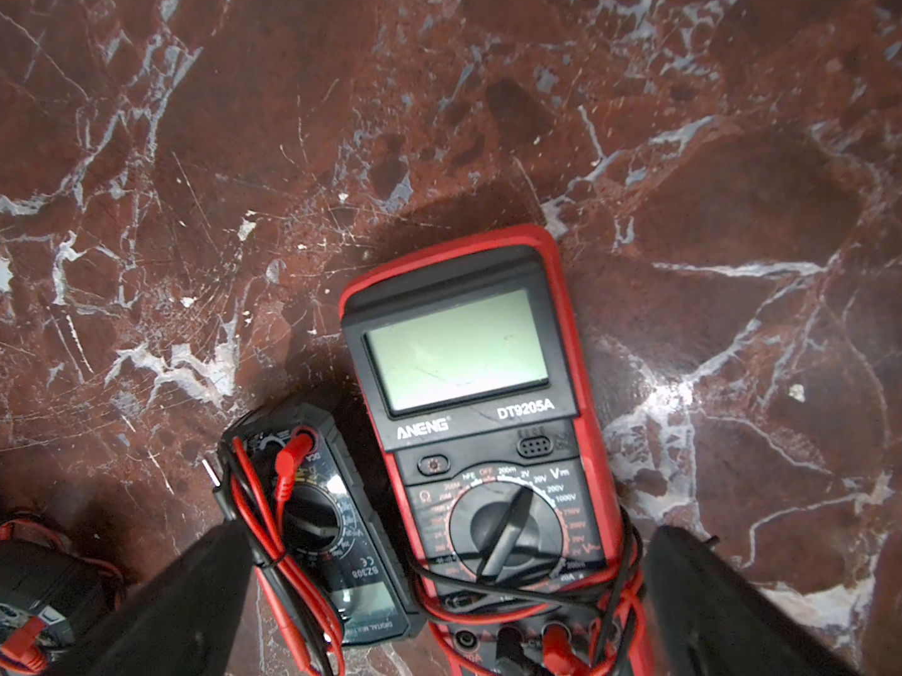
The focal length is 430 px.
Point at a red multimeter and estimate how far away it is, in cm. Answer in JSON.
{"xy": [456, 320], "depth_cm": 15.5}
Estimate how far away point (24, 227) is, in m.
0.224
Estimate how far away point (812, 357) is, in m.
0.164
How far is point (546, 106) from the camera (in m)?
0.162
